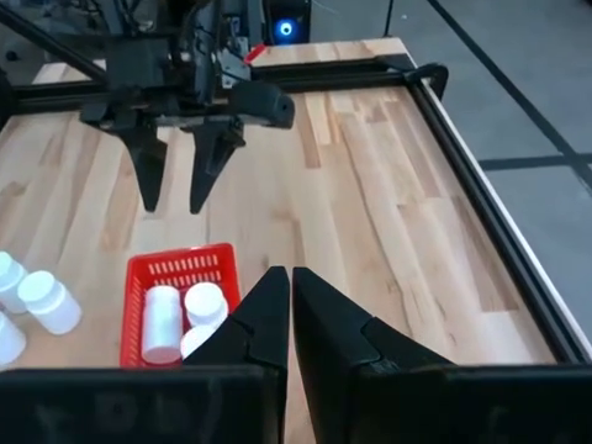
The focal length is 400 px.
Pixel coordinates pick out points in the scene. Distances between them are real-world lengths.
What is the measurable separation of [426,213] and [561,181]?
162.9 centimetres

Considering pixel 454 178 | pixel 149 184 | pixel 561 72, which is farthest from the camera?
pixel 561 72

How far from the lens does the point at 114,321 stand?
0.430 meters

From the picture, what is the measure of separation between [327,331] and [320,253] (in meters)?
0.425

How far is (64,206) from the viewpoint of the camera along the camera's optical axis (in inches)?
21.34

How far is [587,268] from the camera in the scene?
1.539 meters

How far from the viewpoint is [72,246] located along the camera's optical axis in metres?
0.496

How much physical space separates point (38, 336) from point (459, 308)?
0.461 meters

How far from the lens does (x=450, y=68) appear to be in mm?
2500

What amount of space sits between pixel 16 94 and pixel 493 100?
7.478ft

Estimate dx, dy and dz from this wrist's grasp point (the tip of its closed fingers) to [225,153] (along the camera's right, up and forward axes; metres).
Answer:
(-0.068, 0.082, 0.265)

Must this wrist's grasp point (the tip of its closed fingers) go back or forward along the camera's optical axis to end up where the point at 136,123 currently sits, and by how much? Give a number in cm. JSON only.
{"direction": "forward", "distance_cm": 22.5}

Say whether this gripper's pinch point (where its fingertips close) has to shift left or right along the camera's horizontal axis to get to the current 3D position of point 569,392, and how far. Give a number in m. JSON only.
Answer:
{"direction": "right", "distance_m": 0.024}

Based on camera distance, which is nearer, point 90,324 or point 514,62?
point 90,324

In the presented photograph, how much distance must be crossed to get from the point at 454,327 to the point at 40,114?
748 mm

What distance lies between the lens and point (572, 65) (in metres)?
2.502

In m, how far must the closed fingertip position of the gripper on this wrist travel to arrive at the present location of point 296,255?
0.386

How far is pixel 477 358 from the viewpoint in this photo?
41.7 cm

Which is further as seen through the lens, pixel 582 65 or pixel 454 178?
pixel 582 65

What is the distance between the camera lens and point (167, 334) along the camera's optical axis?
37.9 centimetres

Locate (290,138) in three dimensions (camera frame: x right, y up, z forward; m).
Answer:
(-0.010, 0.134, 0.646)

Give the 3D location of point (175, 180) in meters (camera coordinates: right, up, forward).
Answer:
(-0.179, 0.061, 0.581)

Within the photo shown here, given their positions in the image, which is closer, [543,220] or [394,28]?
[543,220]

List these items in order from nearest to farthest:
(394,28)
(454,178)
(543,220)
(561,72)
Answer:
(454,178) < (543,220) < (561,72) < (394,28)

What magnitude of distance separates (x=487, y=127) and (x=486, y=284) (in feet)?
6.160

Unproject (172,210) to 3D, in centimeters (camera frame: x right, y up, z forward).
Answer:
(-17.1, 1.6, 54.1)

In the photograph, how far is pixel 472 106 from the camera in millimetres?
2228
